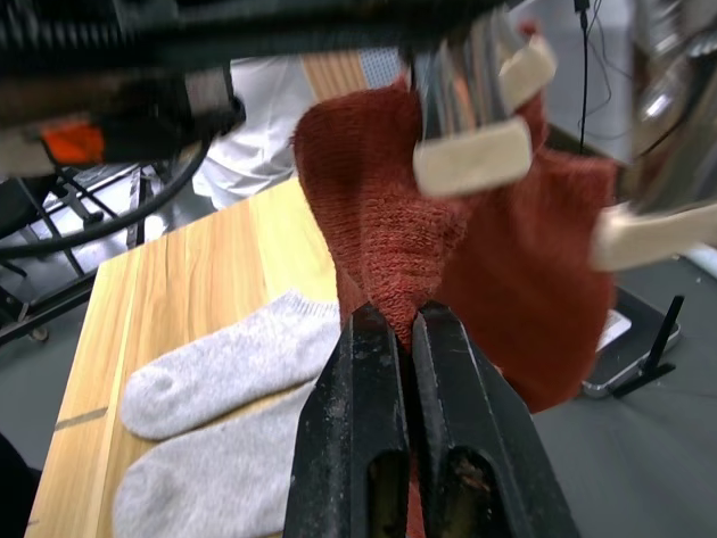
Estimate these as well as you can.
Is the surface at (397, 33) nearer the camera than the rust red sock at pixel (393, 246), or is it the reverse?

The surface at (397, 33)

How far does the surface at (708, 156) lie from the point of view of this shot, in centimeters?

Approximately 9.0 cm

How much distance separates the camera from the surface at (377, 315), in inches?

Approximately 3.4 in

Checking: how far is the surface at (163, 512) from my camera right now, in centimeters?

Approximately 26.6 cm

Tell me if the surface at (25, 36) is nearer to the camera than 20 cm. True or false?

True

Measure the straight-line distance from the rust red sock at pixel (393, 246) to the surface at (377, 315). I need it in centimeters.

Approximately 1.6 cm

